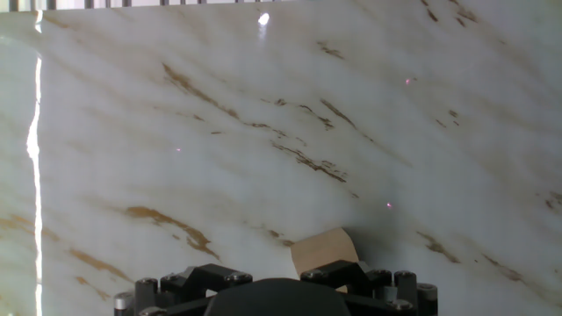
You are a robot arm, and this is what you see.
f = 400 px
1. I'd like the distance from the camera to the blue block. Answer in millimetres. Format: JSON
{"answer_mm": null}
2. How far is the surface at (x=420, y=136) from the surface at (x=28, y=33), in millimetres? Format: JSON
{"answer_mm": 410}
3. How far off is the surface at (x=399, y=235) from whoever took this picture, in millimetres? Format: JSON
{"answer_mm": 408}
